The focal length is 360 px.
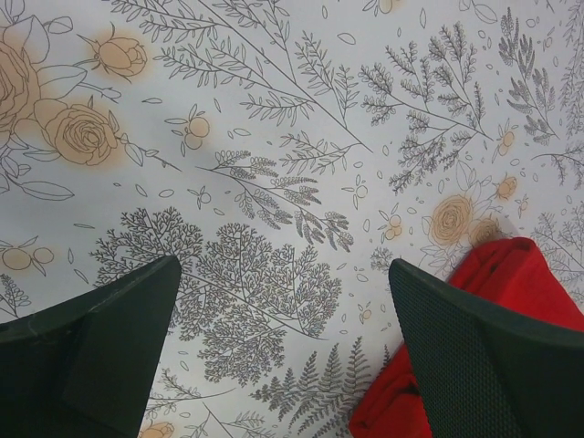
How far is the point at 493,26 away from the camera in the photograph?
0.729 feet

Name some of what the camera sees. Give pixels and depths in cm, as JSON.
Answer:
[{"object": "flowered tablecloth", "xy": [274, 136], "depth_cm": 19.3}]

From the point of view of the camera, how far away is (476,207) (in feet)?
0.879

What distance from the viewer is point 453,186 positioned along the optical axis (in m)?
0.252

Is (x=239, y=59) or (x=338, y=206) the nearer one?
(x=239, y=59)

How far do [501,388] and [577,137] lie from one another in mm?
304

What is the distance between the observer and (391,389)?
27.6cm

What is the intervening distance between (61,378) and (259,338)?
0.168 meters

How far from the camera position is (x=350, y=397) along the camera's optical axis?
28.4cm

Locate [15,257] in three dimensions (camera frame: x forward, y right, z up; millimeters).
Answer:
(166, -127, -17)

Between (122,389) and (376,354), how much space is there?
0.221 m

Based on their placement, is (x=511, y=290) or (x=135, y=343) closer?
(x=135, y=343)

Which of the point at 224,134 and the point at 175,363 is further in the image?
the point at 175,363

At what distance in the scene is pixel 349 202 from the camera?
0.225 meters

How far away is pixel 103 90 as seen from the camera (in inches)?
6.22

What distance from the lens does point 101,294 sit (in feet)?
0.326

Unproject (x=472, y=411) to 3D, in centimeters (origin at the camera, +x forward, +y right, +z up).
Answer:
(8.3, 4.4, -4.5)

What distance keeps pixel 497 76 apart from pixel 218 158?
7.65 inches
